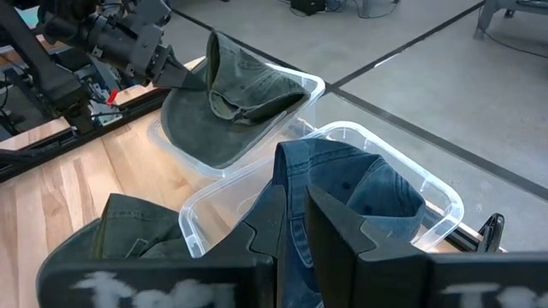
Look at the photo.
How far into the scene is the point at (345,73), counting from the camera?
235.6 centimeters
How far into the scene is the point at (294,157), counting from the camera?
32.5 centimeters
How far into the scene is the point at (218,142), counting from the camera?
37.3 centimeters
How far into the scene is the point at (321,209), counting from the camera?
8.5 centimeters
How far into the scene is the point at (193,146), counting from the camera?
38.2 centimeters
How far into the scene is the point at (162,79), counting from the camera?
37.2 centimeters
